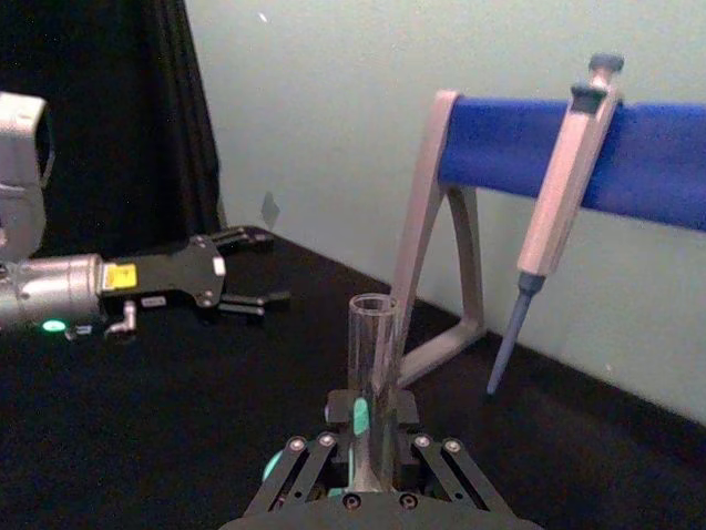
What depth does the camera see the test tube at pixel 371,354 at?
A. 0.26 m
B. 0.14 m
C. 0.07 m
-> B
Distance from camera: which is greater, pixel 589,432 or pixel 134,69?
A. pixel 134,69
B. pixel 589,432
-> A
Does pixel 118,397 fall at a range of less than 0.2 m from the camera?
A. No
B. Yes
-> A
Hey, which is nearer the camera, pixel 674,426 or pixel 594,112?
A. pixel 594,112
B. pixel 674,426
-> A
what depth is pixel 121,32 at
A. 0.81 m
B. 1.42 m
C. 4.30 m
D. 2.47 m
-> A
